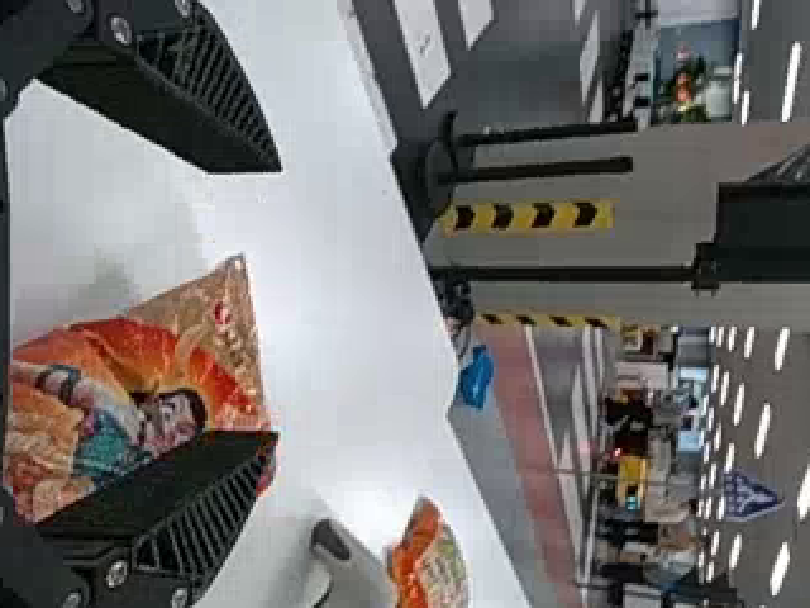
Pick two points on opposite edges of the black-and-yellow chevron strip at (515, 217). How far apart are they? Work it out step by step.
Real size ≈ 79.2 cm
Endpoints: (441, 221), (613, 214)
Apparent size = sqrt((613 - 441)^2 + (221 - 214)^2) = 172 px
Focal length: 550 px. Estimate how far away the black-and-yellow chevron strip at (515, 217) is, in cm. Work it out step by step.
Depth = focal length * real size / apparent size = 550 * 79.2 / 172 = 253.3 cm
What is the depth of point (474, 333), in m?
3.14
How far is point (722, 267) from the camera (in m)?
1.52
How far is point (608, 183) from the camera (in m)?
2.59
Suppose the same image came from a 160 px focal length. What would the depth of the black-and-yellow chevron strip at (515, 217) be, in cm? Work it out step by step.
Depth = focal length * real size / apparent size = 160 * 79.2 / 172 = 73.7 cm
